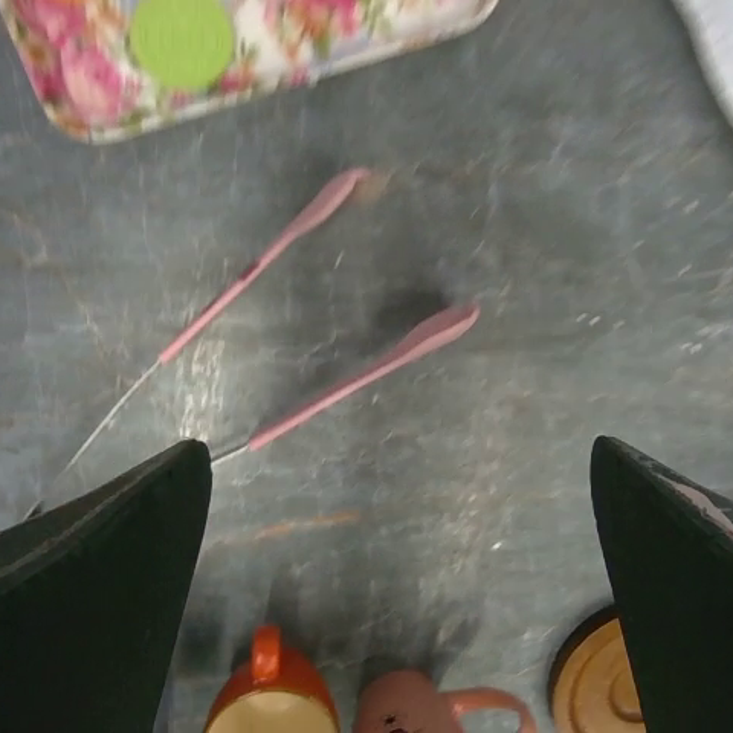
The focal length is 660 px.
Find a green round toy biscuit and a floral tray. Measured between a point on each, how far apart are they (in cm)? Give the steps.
Green round toy biscuit: at (182, 29), depth ≈ 28.6 cm
Floral tray: at (303, 38), depth ≈ 29.9 cm
Gap across the image ≈ 5.1 cm
Depth gap = 29.9 - 28.6 = 1.3 cm
Straight-line distance = √(gap across the image² + depth gap²) = √(5.1² + 1.3²) = 5.3 cm
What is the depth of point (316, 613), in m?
0.35
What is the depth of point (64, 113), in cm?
28.2
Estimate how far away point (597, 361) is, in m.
0.35
